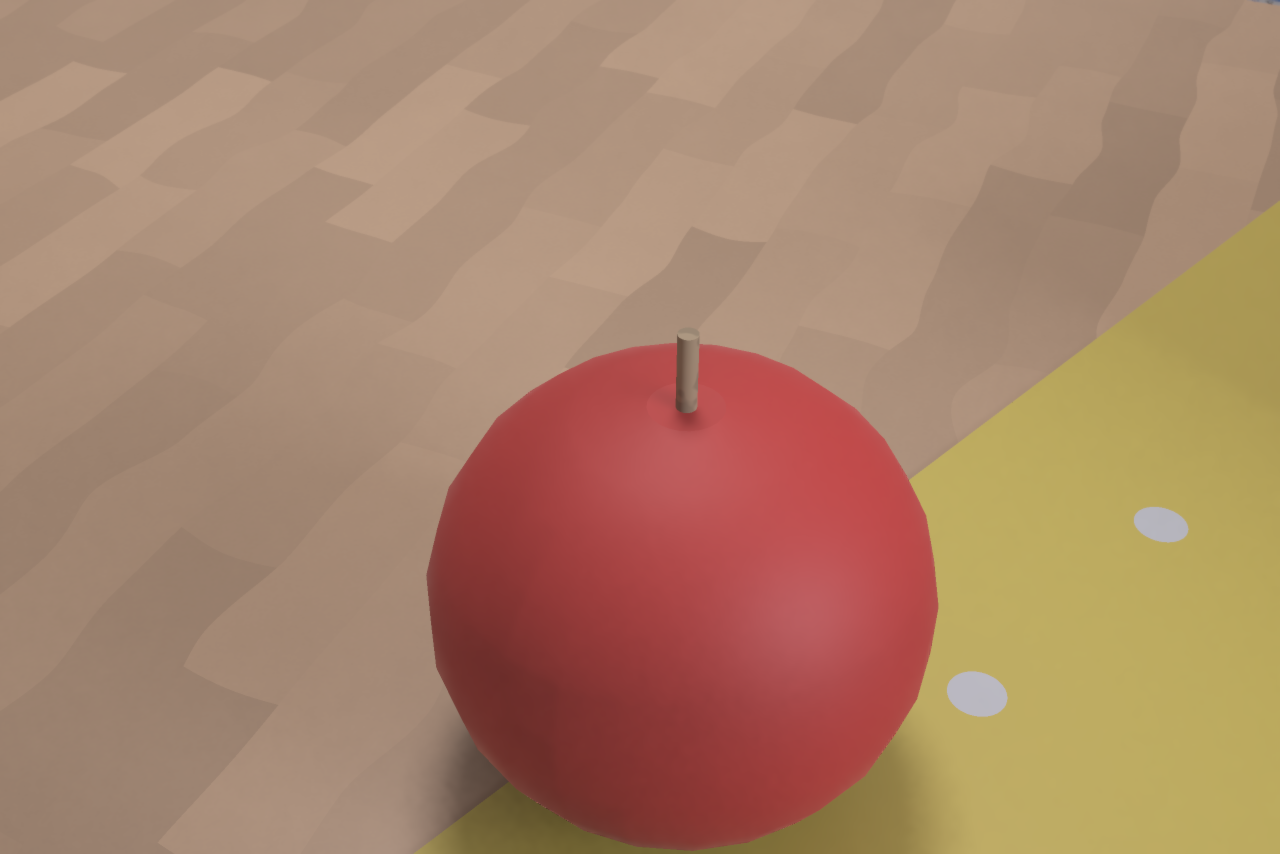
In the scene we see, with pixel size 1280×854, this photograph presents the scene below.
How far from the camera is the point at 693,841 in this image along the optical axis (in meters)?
0.176

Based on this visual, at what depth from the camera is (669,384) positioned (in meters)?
0.178

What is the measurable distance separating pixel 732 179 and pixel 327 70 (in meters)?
0.112

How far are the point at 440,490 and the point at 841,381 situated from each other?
77mm

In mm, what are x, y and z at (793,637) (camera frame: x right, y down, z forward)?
(17, 23, 163)

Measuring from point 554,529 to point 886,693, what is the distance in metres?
0.042

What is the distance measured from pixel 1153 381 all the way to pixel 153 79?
24.7cm

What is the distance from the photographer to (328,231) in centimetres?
31.8

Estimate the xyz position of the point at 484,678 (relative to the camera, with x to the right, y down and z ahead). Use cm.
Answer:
(-1.8, 2.9, 17.2)

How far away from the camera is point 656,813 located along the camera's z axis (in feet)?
0.561

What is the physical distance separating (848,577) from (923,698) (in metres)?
0.058

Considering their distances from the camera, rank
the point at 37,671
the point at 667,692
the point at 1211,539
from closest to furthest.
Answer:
1. the point at 667,692
2. the point at 37,671
3. the point at 1211,539

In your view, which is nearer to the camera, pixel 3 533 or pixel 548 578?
pixel 548 578

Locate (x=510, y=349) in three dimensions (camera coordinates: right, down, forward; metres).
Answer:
(-0.024, -0.015, 0.285)

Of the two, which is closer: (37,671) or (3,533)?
(37,671)

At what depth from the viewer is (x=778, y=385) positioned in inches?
7.11

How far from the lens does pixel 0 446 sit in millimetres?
262

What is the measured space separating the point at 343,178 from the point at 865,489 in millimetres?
196

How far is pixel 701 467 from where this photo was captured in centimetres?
16.8

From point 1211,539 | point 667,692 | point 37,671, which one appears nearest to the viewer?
point 667,692

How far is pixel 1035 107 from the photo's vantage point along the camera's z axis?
1.194 feet

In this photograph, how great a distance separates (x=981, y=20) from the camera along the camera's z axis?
15.89 inches

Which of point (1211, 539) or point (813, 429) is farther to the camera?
point (1211, 539)
